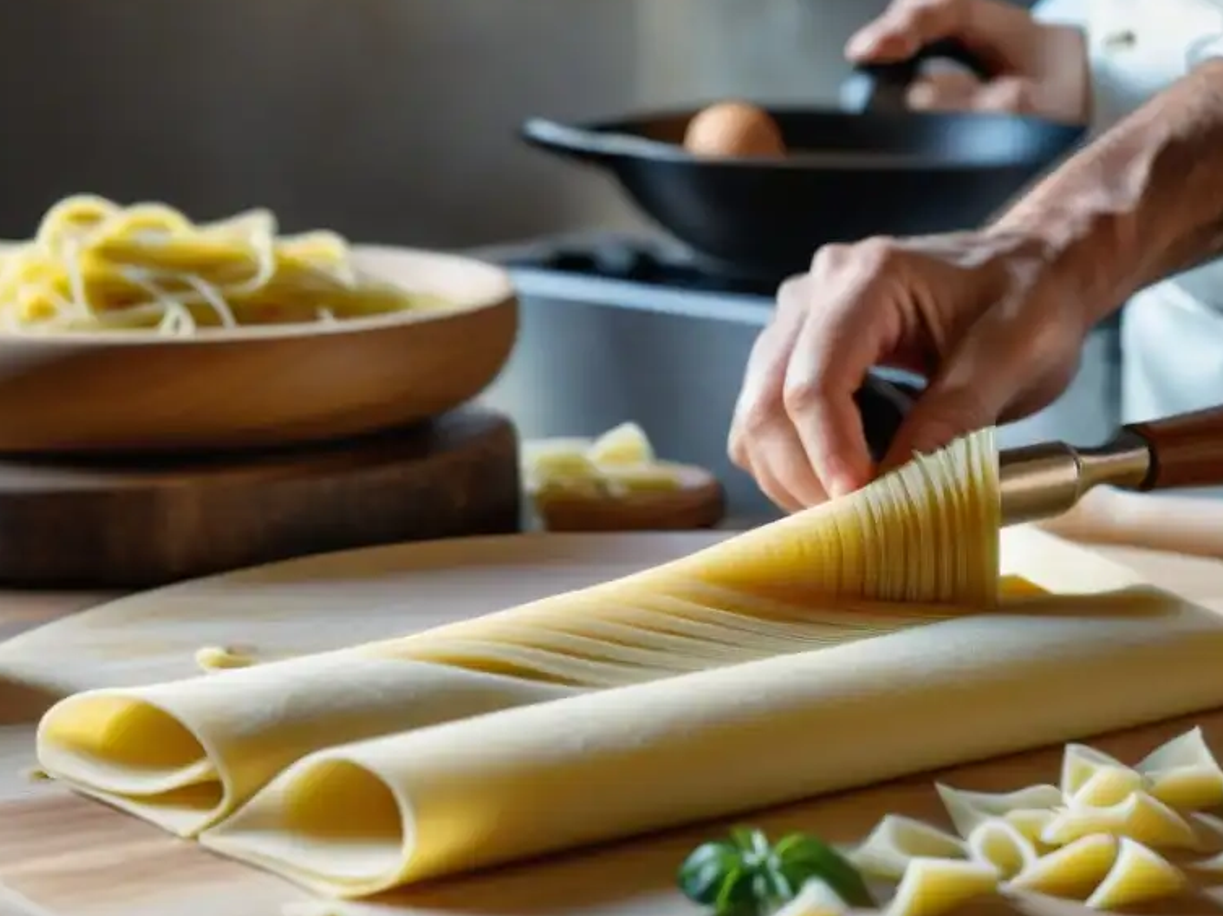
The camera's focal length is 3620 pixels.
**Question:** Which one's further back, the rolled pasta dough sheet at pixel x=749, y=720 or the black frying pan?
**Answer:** black frying pan

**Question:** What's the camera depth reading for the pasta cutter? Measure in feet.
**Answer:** 4

